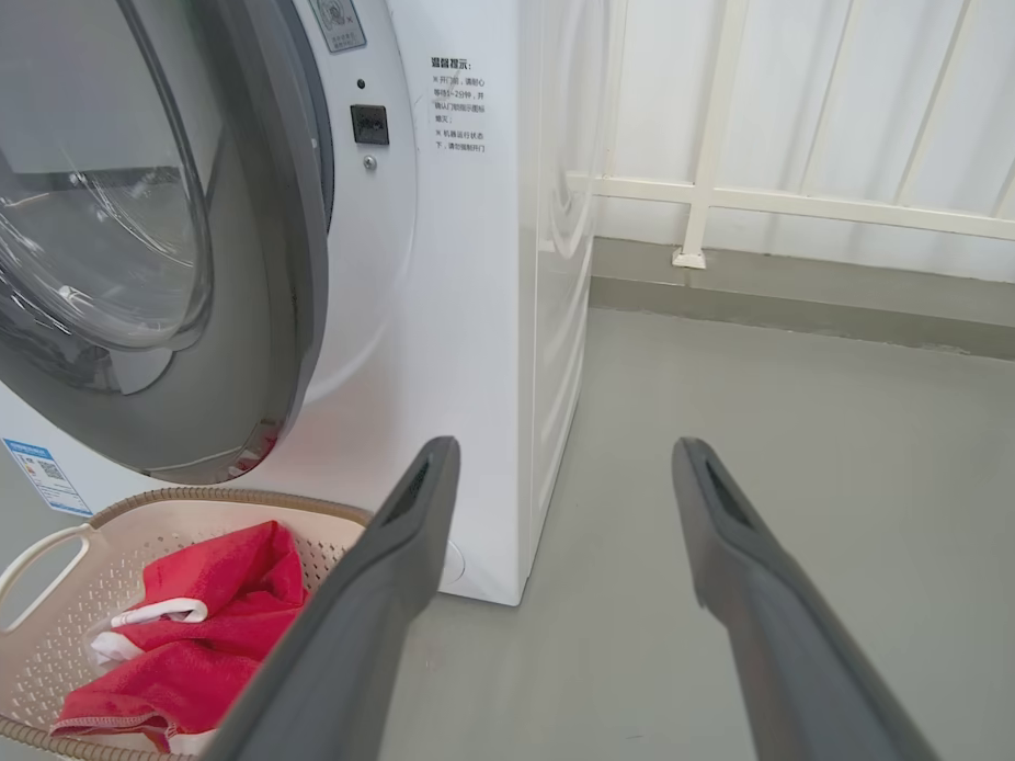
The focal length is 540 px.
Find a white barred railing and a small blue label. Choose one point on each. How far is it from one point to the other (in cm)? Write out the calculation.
White barred railing: pixel (833, 213), depth ≈ 112.7 cm
Small blue label: pixel (44, 477), depth ≈ 61.4 cm
Offset in the image plane ≈ 130.1 cm
Depth offset = 112.7 − 61.4 = 51.3 cm
Distance = √(offset in the image plane² + depth offset²) = √(130.1² + 51.3²) = 139.8 cm
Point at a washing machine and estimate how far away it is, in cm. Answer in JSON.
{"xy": [474, 298], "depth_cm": 36.5}
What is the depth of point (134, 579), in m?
0.525
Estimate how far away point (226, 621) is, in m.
0.437
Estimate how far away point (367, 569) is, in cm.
7.7
